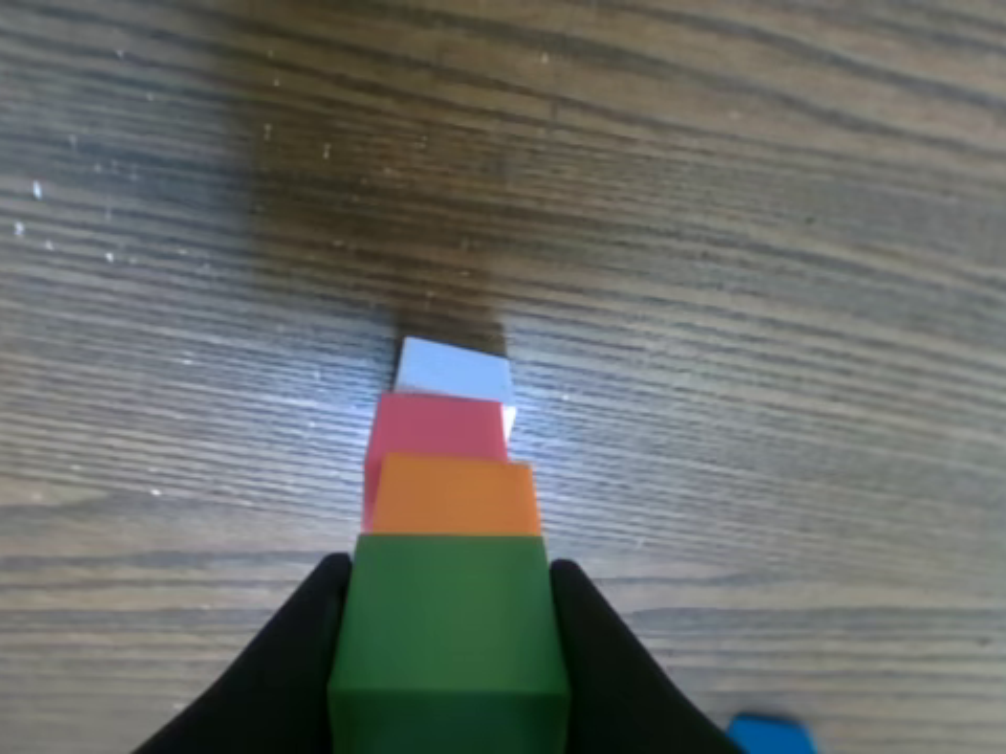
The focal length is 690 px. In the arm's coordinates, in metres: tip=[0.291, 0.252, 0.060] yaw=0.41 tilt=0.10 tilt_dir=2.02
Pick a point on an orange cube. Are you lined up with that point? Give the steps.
Orange cube: at (453, 497)
Going straight down, the gripper lands at: (451, 468)
Error right in the image ≈ 0.000 m
Error up in the image ≈ 0.011 m (measured parallel to the ground, though from here the point appears below the landing spot)
Image right, in the arm's axes = (cos(yaw), sin(yaw)) = (cos(0.41), sin(0.41)) = (0.917, 0.399)
Image up, in the arm's axes = (-sin(yaw), cos(yaw)) = (-0.399, 0.917)
Move = error right × image right + error up × image up = 0.000 × (0.917, 0.399) + 0.011 × (-0.399, 0.917) = (-0.004, 0.010) m
Target = tip + move = (0.291, 0.252) + (-0.004, 0.010) = (0.287, 0.262) m
Length of the move = √((-0.004)² + 0.010²) = 0.011 m
Lined up (within 0.02 m)? 0.011 < 0.02, so yes
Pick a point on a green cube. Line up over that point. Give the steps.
Green cube: at (449, 627)
Going straight down, the gripper lands at: (451, 468)
Error right in the image ≈ 0.001 m
Error up in the image ≈ 0.012 m (measured parallel to the ground, though from here the point appears below the landing spot)
Image right, in the arm's axes = (cos(yaw), sin(yaw)) = (cos(0.41), sin(0.41)) = (0.917, 0.399)
Image up, in the arm's axes = (-sin(yaw), cos(yaw)) = (-0.399, 0.917)
Move = error right × image right + error up × image up = 0.001 × (0.917, 0.399) + 0.012 × (-0.399, 0.917) = (-0.004, 0.011) m
Target = tip + move = (0.291, 0.252) + (-0.004, 0.011) = (0.287, 0.263) m
Length of the move = √((-0.004)² + 0.011²) = 0.012 m
Lined up already (within 0.02 m)? 0.012 < 0.02, so yes
